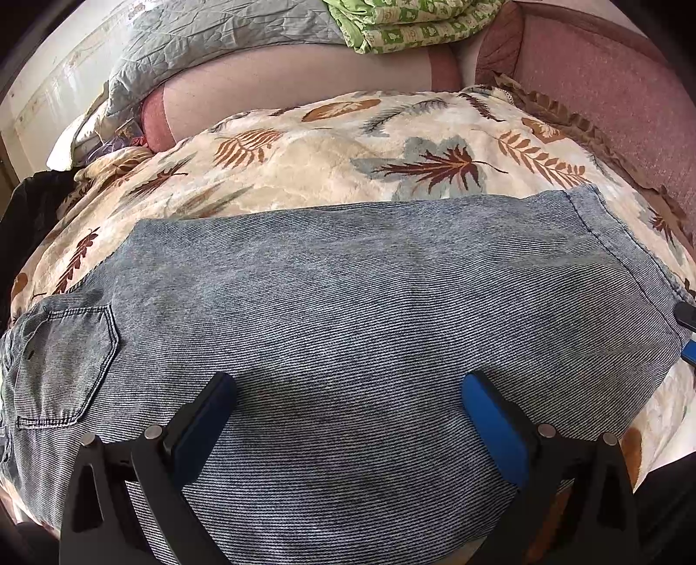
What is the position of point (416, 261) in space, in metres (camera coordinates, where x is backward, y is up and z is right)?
(-0.136, 0.020, 0.037)

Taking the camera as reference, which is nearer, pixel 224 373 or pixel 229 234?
pixel 224 373

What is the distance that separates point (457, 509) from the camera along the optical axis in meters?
0.07

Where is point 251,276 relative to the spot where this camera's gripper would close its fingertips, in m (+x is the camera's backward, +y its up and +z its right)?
(-0.009, 0.047, -0.052)

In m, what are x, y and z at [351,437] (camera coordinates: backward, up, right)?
(-0.089, -0.051, 0.002)

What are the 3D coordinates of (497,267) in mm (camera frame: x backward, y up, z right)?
(-124, 17, 80)

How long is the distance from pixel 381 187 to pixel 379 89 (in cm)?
45.8

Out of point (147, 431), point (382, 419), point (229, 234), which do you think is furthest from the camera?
point (229, 234)

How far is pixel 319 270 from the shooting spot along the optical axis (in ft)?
0.45

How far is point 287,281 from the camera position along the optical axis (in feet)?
0.45

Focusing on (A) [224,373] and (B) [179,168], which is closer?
(A) [224,373]

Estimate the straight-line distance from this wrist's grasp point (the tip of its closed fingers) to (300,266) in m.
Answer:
0.06

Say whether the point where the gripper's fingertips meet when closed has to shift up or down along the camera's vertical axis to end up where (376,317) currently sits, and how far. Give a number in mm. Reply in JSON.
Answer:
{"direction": "up", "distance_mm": 27}

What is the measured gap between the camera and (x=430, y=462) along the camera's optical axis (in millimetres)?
81

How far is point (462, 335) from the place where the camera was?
108 mm

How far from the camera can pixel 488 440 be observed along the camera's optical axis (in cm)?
7.2

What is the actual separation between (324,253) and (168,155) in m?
0.46

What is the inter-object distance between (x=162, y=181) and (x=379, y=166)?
302mm

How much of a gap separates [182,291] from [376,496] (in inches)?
5.74

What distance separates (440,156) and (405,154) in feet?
0.12

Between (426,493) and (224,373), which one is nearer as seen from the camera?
(426,493)

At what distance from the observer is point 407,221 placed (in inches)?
6.27

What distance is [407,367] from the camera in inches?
4.04

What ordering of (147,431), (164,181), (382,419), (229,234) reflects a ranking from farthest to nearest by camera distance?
1. (164,181)
2. (229,234)
3. (382,419)
4. (147,431)

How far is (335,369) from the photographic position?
0.10m

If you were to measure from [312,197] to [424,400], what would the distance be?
166 mm

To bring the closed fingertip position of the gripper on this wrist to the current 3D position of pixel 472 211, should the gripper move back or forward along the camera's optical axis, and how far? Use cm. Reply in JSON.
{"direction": "forward", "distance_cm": 2.6}
